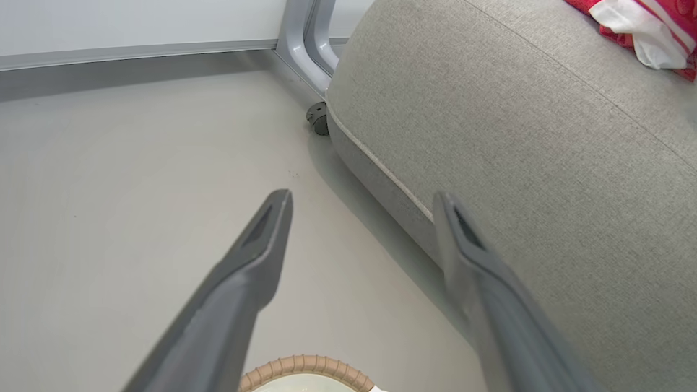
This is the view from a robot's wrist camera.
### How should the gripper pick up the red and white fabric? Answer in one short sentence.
Pinch a raised fold of the fabric and lift it gently.

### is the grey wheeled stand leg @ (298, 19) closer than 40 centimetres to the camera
No

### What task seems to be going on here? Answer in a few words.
Possibly putting cloth in a basket

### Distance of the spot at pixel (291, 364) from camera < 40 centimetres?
Yes

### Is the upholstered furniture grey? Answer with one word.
Yes

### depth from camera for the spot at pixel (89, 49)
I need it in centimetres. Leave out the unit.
45.4

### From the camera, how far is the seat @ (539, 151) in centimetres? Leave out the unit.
32.8

